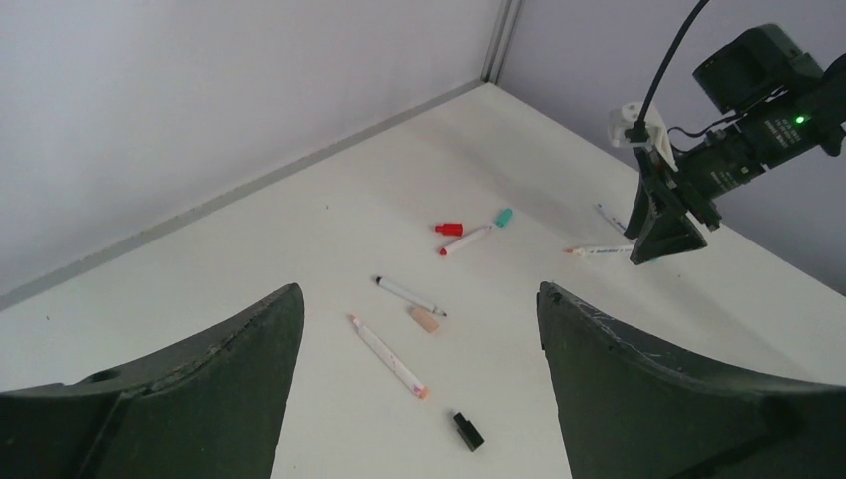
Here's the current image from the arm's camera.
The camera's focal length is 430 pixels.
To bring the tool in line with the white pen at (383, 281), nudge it left.
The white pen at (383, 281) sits 47.4 cm from the camera.
